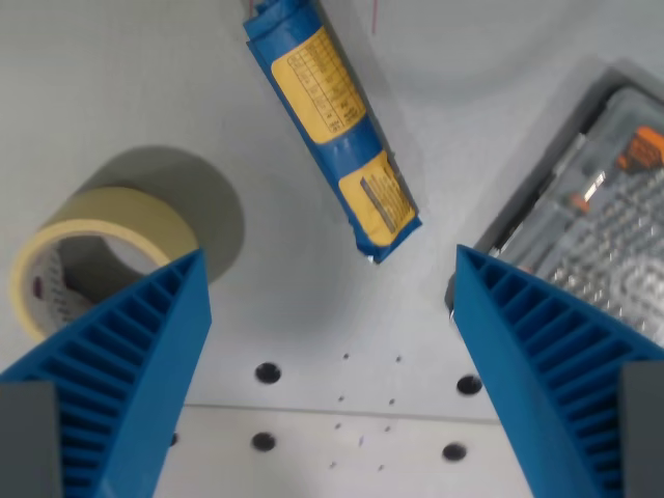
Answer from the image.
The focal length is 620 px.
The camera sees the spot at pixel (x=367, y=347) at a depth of 42.1 cm.
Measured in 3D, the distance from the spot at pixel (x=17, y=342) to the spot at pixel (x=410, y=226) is 26.9 cm.
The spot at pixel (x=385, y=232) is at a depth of 35.5 cm.
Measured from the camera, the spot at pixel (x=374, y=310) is 40.9 cm away.
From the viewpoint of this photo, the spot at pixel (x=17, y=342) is 41.7 cm away.
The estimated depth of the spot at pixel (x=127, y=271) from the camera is 39.4 cm.
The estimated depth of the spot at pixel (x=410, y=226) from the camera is 36.6 cm.
